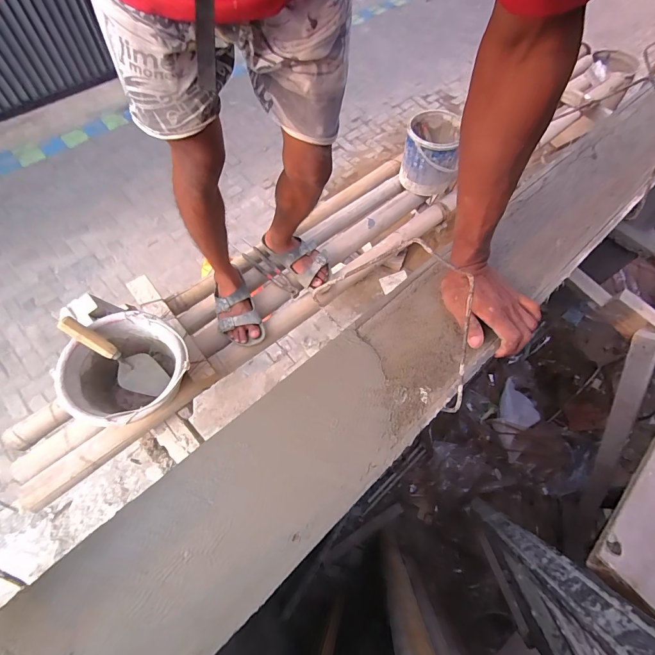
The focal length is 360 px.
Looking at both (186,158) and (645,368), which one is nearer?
(186,158)

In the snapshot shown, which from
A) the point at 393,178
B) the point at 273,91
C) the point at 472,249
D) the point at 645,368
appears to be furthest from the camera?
the point at 393,178

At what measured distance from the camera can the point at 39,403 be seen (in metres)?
2.252

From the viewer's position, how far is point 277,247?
1.028m

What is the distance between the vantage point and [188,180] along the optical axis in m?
0.674

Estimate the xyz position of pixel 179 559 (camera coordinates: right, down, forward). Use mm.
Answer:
(-136, 214, 334)

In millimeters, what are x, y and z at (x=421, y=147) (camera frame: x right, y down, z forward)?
(274, -526, 1057)

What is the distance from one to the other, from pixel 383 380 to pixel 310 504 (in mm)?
157

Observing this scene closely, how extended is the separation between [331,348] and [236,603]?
26.7 cm

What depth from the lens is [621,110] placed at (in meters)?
0.685

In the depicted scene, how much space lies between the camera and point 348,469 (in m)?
0.377

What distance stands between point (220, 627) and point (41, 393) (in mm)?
2616

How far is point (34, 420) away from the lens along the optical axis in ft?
2.759

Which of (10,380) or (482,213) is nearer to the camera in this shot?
(482,213)

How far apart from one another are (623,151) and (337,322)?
6.678ft

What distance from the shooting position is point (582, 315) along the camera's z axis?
227.2 centimetres

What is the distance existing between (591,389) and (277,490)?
92.10 inches

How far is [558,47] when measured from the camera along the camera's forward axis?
0.294 meters

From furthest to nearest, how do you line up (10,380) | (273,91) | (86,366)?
(10,380) > (86,366) > (273,91)

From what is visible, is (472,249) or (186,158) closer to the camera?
(472,249)

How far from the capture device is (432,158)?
1.069 m

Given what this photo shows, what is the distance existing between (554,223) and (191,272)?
2.619 meters

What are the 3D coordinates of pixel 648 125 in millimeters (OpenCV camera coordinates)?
(591, -372, 667)
